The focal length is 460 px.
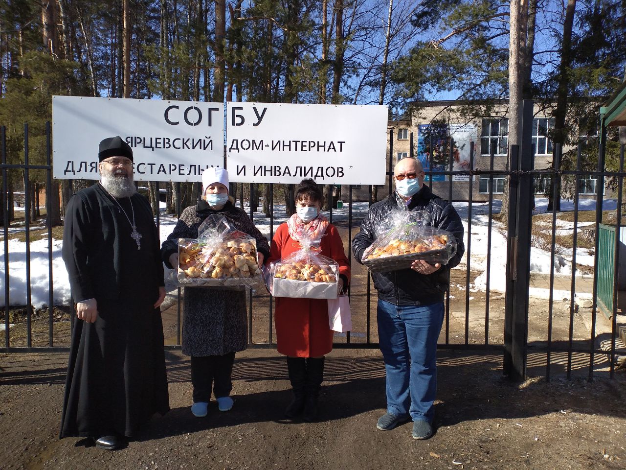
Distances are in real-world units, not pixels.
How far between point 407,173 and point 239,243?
1245 mm

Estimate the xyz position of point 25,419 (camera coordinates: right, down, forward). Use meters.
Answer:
(-2.12, 1.35, 3.41)

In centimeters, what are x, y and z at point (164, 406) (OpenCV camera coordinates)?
(-106, 122, 331)

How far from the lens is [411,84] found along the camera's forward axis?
16.4m

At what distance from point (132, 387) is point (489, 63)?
16.7 meters

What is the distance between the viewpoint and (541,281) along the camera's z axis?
791cm

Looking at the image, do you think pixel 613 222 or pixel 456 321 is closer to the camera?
pixel 456 321

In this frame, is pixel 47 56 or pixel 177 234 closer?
pixel 177 234

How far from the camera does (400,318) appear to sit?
3223 mm

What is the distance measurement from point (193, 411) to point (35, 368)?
186cm

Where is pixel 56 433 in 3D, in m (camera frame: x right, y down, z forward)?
(-1.78, 1.38, 3.23)

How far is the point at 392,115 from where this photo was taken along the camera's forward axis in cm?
1780

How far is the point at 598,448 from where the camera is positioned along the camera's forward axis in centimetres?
307

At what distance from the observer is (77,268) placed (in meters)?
2.82

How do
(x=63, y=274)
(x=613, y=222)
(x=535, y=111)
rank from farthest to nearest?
(x=535, y=111) → (x=613, y=222) → (x=63, y=274)

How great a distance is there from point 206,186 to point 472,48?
15.8 m

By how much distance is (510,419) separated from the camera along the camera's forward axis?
3451 mm

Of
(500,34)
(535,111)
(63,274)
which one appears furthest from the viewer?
(535,111)

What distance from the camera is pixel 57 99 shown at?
13.2ft

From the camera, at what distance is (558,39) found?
54.9 feet

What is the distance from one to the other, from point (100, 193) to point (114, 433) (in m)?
1.59

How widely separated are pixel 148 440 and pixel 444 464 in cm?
194
